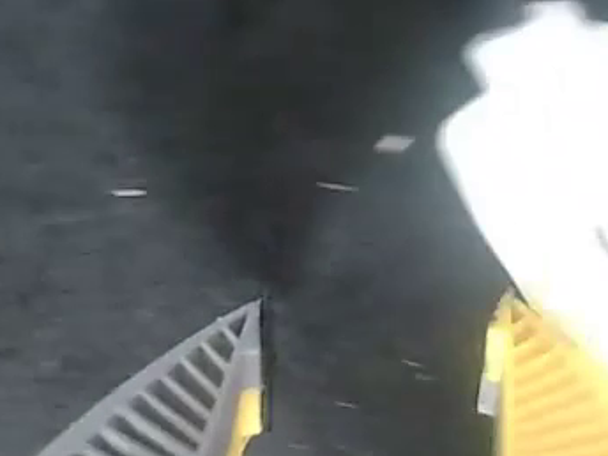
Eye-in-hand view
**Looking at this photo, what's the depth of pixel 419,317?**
about 13.7 centimeters

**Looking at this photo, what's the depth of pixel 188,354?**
about 11.4 centimeters

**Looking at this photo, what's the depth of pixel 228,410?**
about 10.8 centimeters

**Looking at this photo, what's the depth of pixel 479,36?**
about 11.3 centimeters

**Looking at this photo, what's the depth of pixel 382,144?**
about 12.2 centimeters

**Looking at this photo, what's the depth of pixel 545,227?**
about 12.7 centimeters

